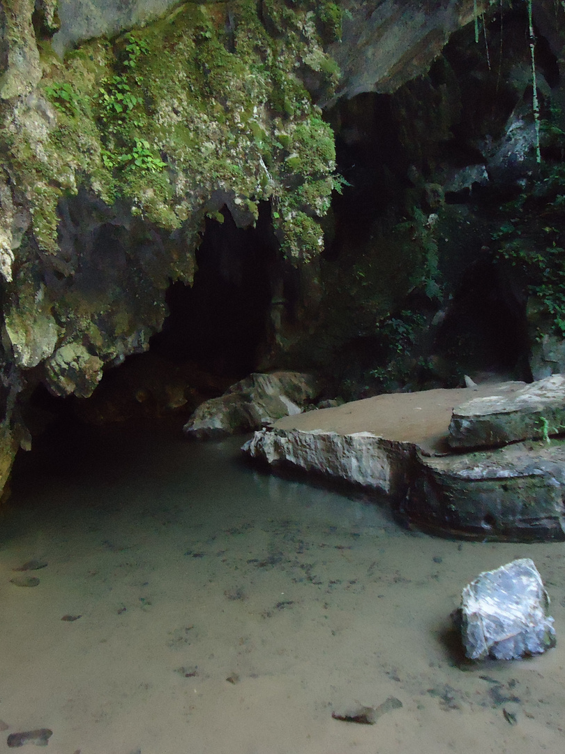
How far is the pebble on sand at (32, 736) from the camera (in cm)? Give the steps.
Edges: (7, 738), (50, 736)
Real size ~ 22.1 cm
Size in pixels = sqrt((50 - 7)**2 + (738 - 736)**2) = 43 px
Focal length ~ 520 px
Distance from the camera = focal length * real size / size in pixels = 520 * 22.1 / 43 = 267.3 cm
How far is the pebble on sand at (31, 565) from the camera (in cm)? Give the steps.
Edges: (14, 569), (47, 565)
Real size ~ 28.8 cm
Size in pixels = sqrt((47 - 14)**2 + (569 - 565)**2) = 33 px
Distance from the camera = focal length * real size / size in pixels = 520 * 28.8 / 33 = 453.8 cm
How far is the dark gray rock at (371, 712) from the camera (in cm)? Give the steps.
Edges: (335, 718), (401, 702)
Real size ~ 35.6 cm
Size in pixels = sqrt((401 - 335)**2 + (718 - 702)**2) = 68 px
Distance from the camera = focal length * real size / size in pixels = 520 * 35.6 / 68 = 272.2 cm
